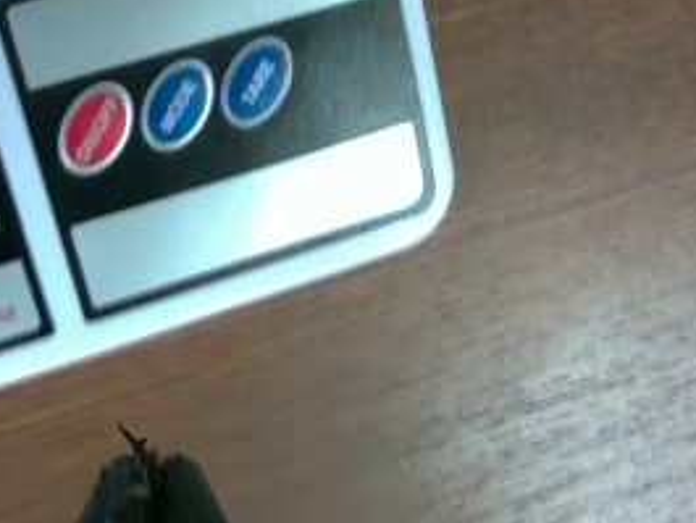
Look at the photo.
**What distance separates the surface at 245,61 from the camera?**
Depth: 14.3 centimeters.

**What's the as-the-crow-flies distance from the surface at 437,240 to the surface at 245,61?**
Best guess: 6.1 centimeters.

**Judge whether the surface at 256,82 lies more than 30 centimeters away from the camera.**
no

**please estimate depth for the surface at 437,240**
I'd say 18.3 centimeters.

